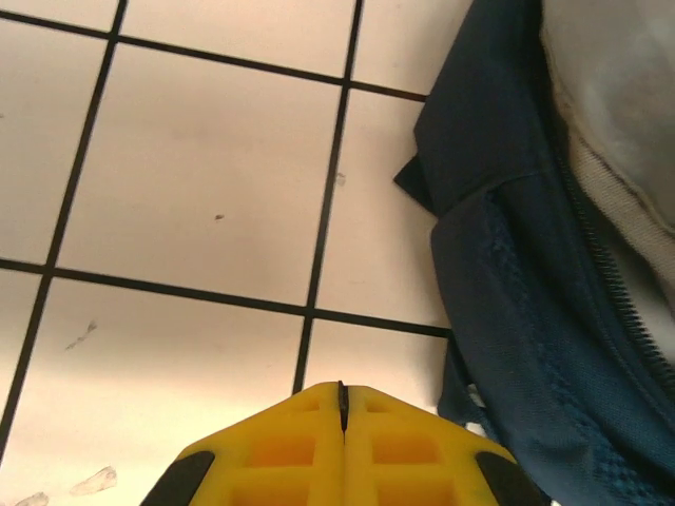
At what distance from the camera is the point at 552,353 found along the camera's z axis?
0.119 meters

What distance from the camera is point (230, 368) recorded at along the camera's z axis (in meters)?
0.156

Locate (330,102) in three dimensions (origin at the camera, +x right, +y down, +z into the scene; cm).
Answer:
(-0.2, -6.5, 17.8)

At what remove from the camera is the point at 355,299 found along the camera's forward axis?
0.166 meters

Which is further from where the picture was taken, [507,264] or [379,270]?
[379,270]

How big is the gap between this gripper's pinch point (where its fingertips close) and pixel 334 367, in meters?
0.067

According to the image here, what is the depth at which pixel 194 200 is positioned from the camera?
16.5 cm

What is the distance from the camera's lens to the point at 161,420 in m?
0.150

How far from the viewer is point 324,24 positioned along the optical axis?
18.4 cm

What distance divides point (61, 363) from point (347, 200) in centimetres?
12.3

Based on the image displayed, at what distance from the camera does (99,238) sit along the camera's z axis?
0.159 meters

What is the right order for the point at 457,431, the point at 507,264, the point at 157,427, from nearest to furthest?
1. the point at 457,431
2. the point at 507,264
3. the point at 157,427

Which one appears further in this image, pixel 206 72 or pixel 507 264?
pixel 206 72

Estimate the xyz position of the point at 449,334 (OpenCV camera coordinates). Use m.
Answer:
(0.046, 0.032, 0.167)

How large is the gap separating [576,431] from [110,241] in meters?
0.169

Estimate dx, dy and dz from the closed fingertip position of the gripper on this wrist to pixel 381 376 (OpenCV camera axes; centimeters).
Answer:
(1.6, 1.3, 6.8)

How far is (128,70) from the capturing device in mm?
171

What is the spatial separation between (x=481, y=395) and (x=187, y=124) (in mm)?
155

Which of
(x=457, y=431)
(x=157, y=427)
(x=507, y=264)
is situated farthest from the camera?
(x=157, y=427)

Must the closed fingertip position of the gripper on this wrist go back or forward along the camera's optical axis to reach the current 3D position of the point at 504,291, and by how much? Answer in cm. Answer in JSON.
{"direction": "forward", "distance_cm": 2.9}

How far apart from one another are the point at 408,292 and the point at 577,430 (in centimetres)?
7.4

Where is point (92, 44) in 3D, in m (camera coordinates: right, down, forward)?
(-0.101, -0.087, 0.171)

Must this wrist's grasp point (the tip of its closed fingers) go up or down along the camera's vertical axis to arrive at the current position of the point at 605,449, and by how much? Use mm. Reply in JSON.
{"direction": "down", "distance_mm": 20}

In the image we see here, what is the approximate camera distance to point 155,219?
0.533ft

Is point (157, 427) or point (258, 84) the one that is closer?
point (157, 427)

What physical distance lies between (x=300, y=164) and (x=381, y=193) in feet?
0.117
